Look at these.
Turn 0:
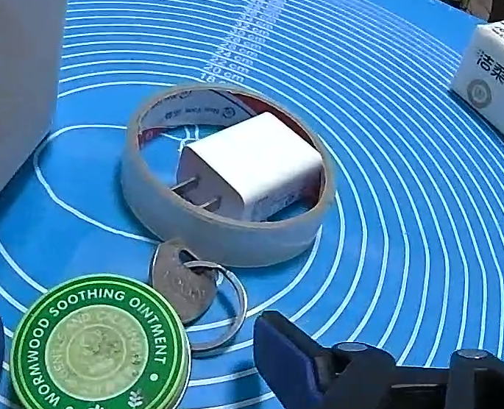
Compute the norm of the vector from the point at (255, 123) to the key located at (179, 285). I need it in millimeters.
81 mm
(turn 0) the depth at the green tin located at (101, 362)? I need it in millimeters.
141 mm
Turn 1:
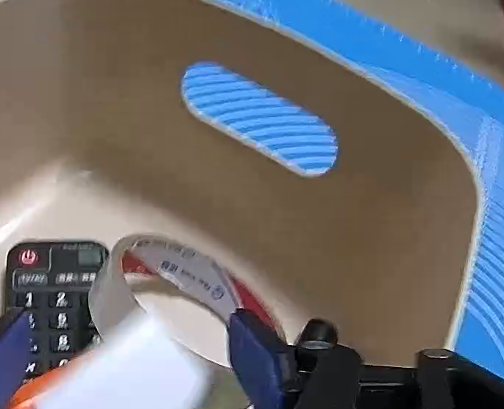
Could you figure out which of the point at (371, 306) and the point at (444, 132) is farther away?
the point at (371, 306)
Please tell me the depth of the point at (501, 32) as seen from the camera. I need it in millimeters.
1836 mm
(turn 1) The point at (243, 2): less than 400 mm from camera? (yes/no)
no
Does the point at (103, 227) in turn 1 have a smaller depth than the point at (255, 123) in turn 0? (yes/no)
no
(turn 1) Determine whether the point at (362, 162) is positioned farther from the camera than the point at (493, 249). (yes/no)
no
